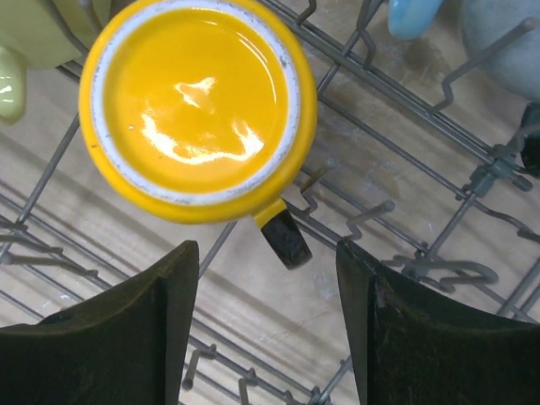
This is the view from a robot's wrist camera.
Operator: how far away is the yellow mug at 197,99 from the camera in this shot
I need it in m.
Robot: approx. 0.125 meters
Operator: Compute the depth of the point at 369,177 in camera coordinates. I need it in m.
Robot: approx. 0.248 meters
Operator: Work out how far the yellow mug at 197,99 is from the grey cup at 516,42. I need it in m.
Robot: approx. 0.122 meters
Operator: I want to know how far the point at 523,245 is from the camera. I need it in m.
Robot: approx. 0.249 meters
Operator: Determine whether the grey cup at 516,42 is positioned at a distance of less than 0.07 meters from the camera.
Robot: nope
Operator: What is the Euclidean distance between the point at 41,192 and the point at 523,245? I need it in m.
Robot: approx. 0.323 meters
